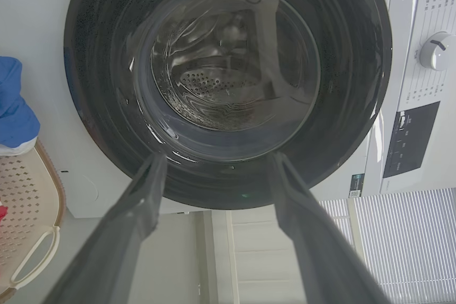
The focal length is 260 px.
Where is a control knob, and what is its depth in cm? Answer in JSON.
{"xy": [435, 51], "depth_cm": 38.0}
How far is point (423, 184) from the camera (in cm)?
56.6
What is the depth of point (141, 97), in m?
0.463
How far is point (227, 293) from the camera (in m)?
1.871
